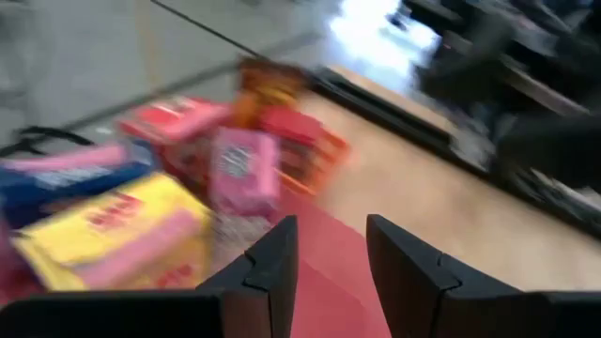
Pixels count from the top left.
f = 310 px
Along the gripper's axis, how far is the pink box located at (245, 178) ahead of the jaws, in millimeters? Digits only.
79
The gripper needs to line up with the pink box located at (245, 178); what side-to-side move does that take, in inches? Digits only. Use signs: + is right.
-1.8
